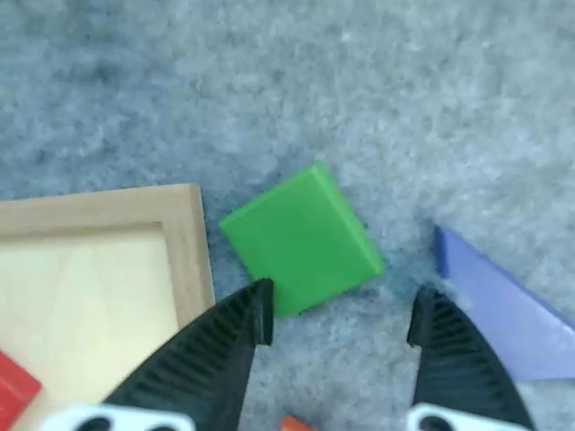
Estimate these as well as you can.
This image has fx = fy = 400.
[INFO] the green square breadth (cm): 3.6
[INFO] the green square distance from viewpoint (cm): 11.4
